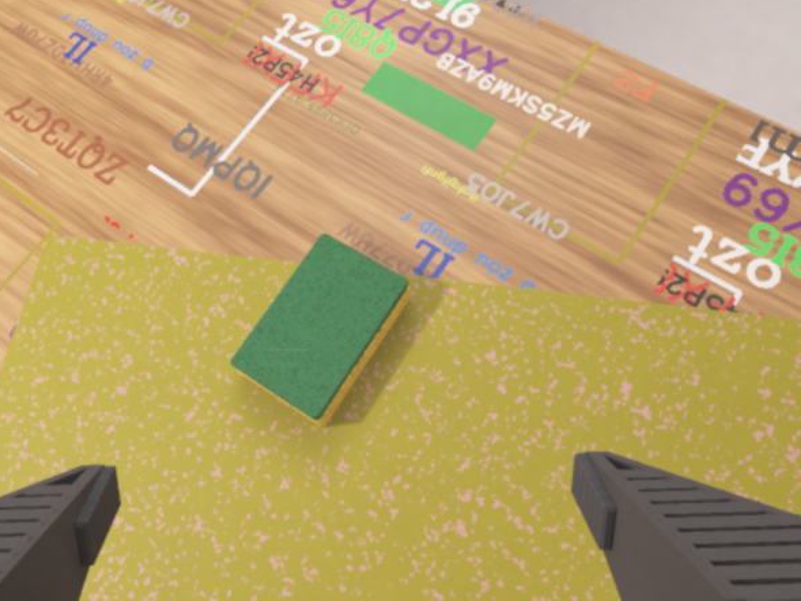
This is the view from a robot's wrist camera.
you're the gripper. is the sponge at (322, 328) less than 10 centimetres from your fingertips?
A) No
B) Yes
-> A
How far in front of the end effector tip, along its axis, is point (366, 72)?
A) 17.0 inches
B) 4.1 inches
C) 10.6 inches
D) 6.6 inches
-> A
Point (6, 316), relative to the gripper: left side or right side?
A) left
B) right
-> A
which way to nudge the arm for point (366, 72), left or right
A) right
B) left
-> A
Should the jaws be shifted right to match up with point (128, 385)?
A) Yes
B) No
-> B
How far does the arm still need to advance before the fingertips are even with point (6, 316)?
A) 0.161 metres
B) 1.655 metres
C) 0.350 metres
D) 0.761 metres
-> C
